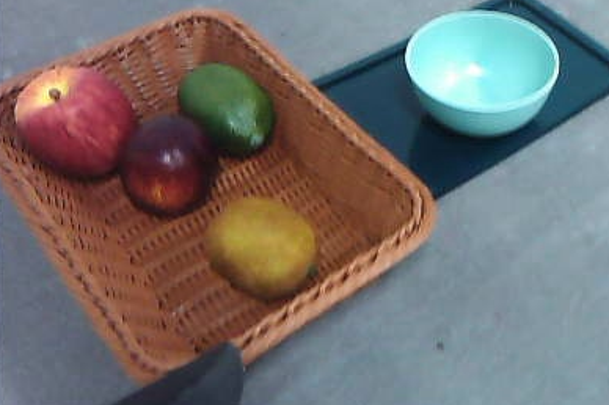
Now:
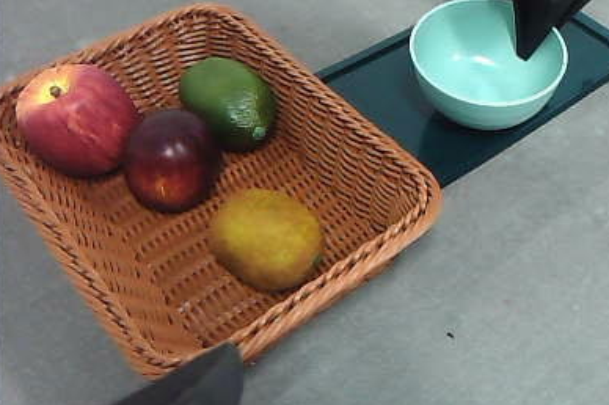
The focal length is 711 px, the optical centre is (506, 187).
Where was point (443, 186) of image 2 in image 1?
[436, 198]
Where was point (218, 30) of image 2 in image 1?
[219, 36]
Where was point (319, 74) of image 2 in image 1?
[317, 82]
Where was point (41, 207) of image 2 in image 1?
[38, 210]
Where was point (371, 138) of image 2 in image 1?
[367, 150]
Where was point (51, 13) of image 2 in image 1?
[50, 9]
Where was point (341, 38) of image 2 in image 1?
[340, 45]
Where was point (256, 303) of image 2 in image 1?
[249, 310]
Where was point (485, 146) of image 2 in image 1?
[479, 158]
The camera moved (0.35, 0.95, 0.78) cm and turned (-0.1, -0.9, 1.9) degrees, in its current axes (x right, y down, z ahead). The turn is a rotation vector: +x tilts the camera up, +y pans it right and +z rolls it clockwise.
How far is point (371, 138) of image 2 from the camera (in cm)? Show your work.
Match in image 1: (367, 150)
Lens distortion: small
With the camera's turn undone = (367, 150) rotated by (0.1, 0.9, -1.9) degrees = (377, 153)
Parallax in y = 153 - 138 = 15 px
Pixels from centre = 153 - 187 = -34 px
Depth = (focal length * move down - pixels from centre * move ahead) / parallax = (711 * 0.95 - (-34) * 0.78) / 15 = (675.45 - (-26.52)) / 15 = 701.97 / 15 = 46.8 cm
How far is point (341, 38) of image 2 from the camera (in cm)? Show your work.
Match in image 1: (340, 45)
Lens distortion: small
With the camera's turn undone = (340, 45) rotated by (0.1, 0.9, -1.9) degrees = (347, 50)
Parallax in y = 50 - 38 = 12 px
Pixels from centre = 50 - 187 = -137 px
Depth = (focal length * move down - pixels from centre * move ahead) / parallax = (711 * 0.95 - (-137) * 0.78) / 12 = (675.45 - (-106.86)) / 12 = 782.31 / 12 = 65.2 cm
